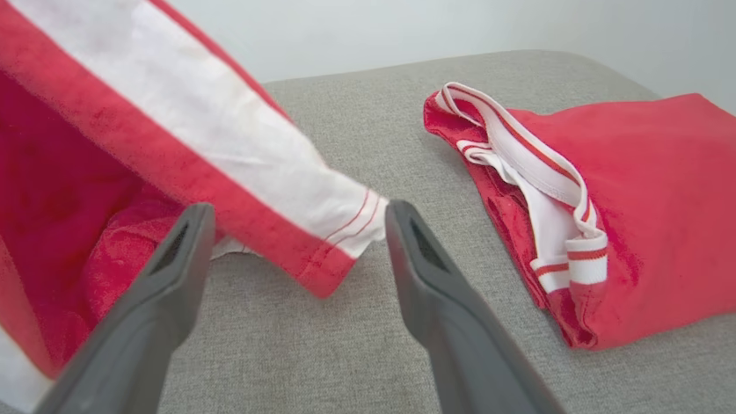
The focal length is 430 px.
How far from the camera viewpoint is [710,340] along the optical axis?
8.13 inches

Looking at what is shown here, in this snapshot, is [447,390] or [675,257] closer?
[447,390]

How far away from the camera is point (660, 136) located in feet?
0.879

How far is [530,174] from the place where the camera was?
0.794 feet

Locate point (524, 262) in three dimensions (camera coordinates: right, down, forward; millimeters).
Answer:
(77, 28, 225)

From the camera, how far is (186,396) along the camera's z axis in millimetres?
184

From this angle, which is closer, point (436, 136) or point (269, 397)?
point (269, 397)

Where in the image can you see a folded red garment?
[683, 197]

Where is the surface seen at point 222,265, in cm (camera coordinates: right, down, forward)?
(-8.2, 3.3, 23.5)

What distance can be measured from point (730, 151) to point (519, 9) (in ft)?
1.459

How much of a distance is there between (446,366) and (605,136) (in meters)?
0.239

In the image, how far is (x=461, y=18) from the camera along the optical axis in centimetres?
62.8

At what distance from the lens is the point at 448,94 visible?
281 mm

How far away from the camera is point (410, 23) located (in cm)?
62.0

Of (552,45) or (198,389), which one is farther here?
(552,45)

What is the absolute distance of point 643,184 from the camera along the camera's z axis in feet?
0.778

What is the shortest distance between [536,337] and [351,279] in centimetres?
9.1
